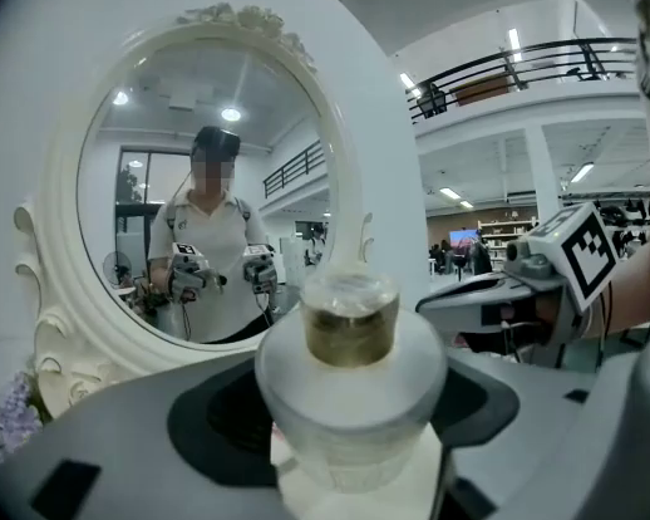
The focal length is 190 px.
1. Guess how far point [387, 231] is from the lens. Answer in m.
around 0.526 m
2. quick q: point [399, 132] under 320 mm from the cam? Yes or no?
no
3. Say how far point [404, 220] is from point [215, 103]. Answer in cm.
around 61.4 cm
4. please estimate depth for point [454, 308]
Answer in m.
around 0.134 m
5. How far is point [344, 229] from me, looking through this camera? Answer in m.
around 0.400 m
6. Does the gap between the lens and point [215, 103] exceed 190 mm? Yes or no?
yes
